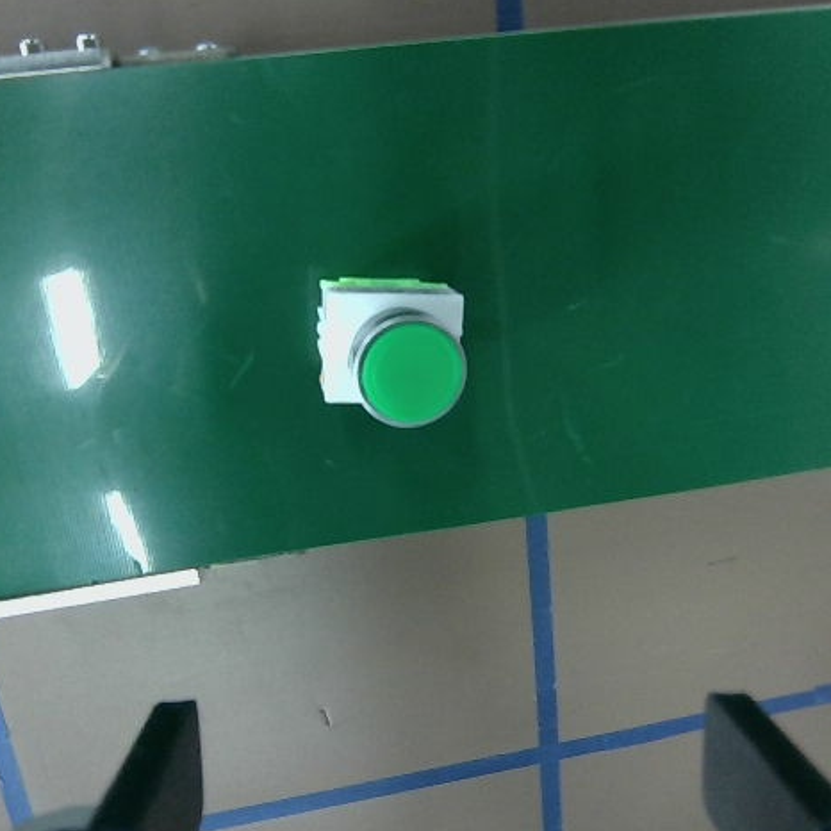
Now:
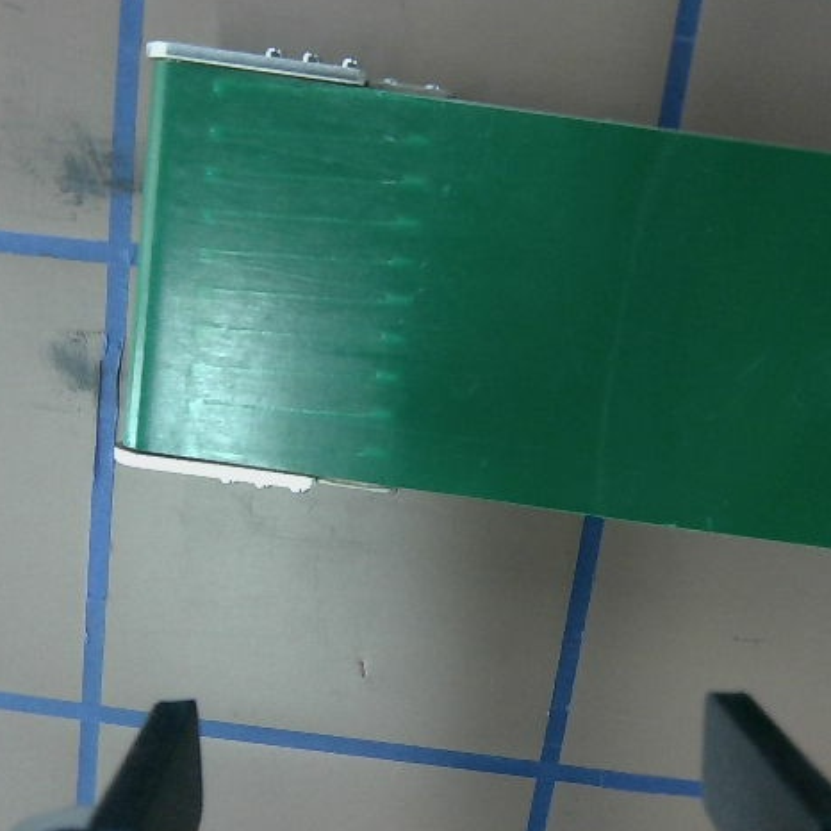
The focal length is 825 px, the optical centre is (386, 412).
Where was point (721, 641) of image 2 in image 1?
[695, 570]
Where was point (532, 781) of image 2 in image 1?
[536, 768]
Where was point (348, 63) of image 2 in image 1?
[84, 41]
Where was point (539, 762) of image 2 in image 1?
[539, 747]
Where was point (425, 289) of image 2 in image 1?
[266, 309]
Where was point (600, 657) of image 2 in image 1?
[574, 625]
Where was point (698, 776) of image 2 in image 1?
[702, 709]
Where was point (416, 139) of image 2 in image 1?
[198, 123]
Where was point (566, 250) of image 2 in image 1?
[425, 215]
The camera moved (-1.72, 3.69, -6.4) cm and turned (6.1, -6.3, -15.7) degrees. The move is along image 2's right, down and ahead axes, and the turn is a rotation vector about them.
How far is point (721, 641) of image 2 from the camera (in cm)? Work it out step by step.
Same point in image 1: (695, 570)
Lens distortion: small
Without the rotation = (695, 570) rotated by (-6.1, 6.3, 15.7) degrees = (742, 770)
Shift in y = 770 - 641 = 129 px
Pixels from centre = 770 - 412 = 358 px
Depth = (focal length · move down - pixels from centre · move ahead) / shift = (825 · 3.69 - 358 · (-6.4)) / 129 = (3044.25 - (-2291.2)) / 129 = 5335.45 / 129 = 41.4 cm
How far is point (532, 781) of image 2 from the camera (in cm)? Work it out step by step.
Same point in image 1: (536, 768)
Lens distortion: small
Without the rotation = (536, 768) rotated by (-6.1, 6.3, 15.7) degrees = (518, 929)
Shift in y = 929 - 781 = 148 px
Pixels from centre = 929 - 412 = 517 px
Depth = (focal length · move down - pixels from centre · move ahead) / shift = (825 · 3.69 - 517 · (-6.4)) / 148 = (3044.25 - (-3308.8)) / 148 = 6353.05 / 148 = 42.9 cm
